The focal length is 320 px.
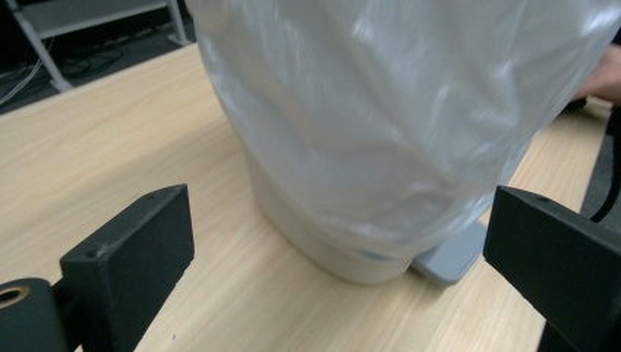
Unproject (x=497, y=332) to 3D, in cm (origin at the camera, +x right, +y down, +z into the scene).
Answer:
(13.8, 11.5, 23.3)

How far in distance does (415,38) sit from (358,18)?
18 millimetres

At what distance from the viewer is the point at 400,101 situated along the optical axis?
0.333ft

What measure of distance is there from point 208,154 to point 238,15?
0.843 feet

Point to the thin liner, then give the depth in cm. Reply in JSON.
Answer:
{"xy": [380, 132], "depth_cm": 11.1}

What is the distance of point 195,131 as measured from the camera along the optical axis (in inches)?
15.38

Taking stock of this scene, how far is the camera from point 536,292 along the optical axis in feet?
0.243

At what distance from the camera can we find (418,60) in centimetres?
9.7

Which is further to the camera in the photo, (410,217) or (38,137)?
(38,137)

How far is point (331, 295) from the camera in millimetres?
248

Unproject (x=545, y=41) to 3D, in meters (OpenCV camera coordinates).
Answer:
(0.069, -0.039, 0.092)

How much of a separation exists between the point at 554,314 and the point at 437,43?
0.076 metres

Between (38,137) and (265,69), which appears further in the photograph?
(38,137)

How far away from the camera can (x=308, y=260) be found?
0.269 m

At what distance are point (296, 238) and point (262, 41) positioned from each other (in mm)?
175

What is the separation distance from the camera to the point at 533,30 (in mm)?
91

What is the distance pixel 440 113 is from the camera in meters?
0.105

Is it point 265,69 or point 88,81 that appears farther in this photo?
point 88,81
